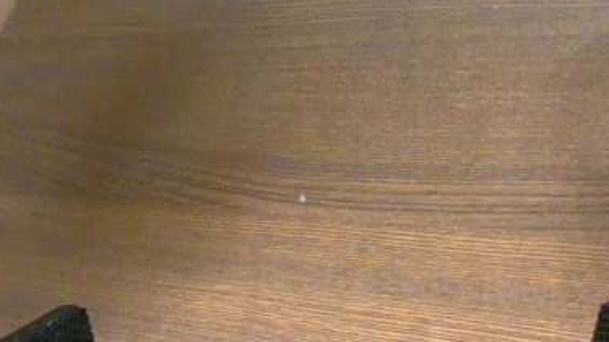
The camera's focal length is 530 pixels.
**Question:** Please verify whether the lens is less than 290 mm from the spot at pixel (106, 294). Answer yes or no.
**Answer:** no

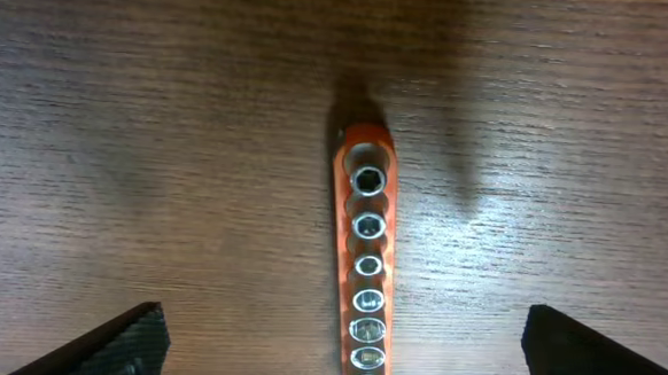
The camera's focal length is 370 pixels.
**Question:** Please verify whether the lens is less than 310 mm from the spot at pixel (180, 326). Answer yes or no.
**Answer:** yes

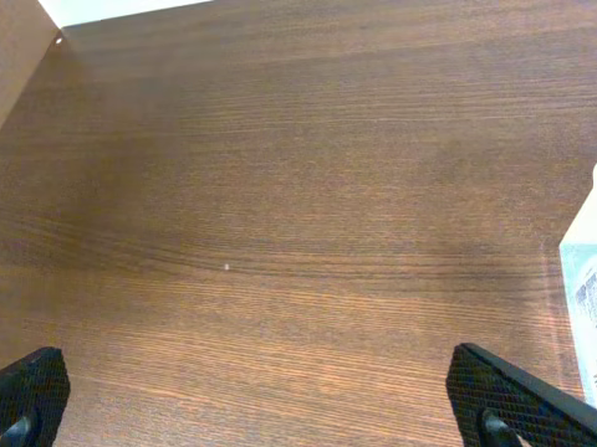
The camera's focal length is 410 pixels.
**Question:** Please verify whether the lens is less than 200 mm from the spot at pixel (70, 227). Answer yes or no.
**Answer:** no

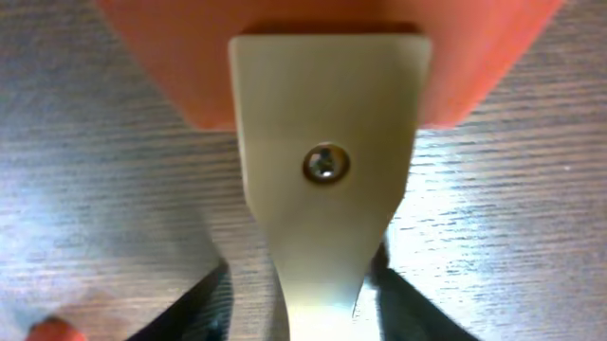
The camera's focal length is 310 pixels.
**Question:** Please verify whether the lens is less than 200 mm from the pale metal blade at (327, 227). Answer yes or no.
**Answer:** yes

